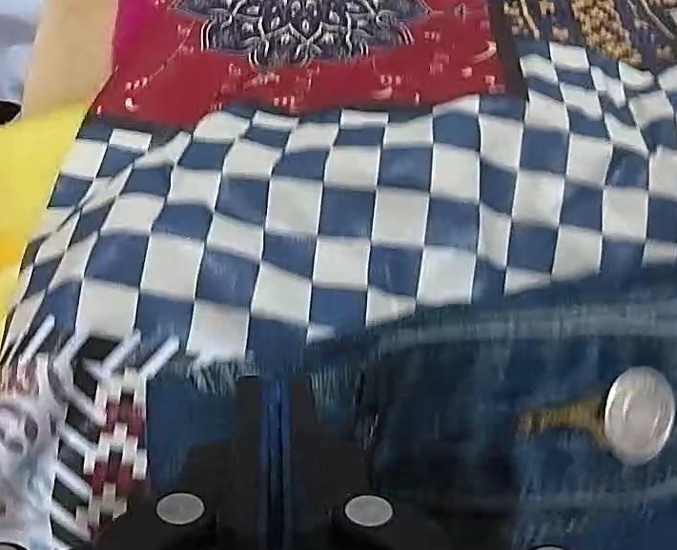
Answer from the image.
closer one (the surface at (6,393), the surface at (101,36)) ... the surface at (6,393)
range to the surface at (318,297) ... 15 centimetres
the surface at (4,369) distance from lens ... 13 centimetres
farther from camera (the surface at (413,153) vs the surface at (16,517)) ... the surface at (413,153)
d(the surface at (4,369), the surface at (16,517)) ... 4 centimetres
distance from camera to the surface at (109,351) ... 14 centimetres
